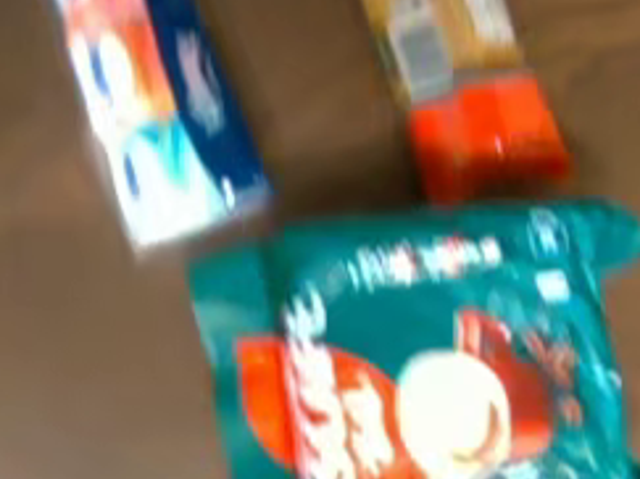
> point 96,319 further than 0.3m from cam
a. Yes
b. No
a
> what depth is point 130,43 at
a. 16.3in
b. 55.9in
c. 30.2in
a
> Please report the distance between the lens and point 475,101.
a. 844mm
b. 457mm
b
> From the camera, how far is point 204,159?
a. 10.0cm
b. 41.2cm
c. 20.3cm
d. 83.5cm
b
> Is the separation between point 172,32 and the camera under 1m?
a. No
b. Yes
b
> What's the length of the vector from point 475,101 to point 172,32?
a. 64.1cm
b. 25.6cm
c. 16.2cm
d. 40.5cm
c
